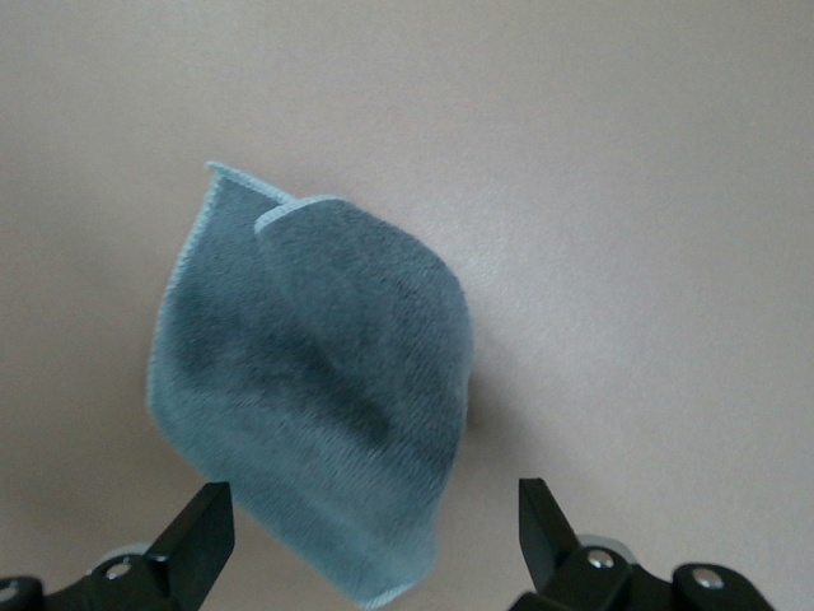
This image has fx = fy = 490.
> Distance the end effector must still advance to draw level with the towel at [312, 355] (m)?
Approximately 0.052 metres
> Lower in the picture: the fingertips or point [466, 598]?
Point [466, 598]
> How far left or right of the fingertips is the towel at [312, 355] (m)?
Left by 0.031 metres
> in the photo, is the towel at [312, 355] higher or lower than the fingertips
Higher
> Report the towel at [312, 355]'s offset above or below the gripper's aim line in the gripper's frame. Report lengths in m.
Up by 0.033 metres
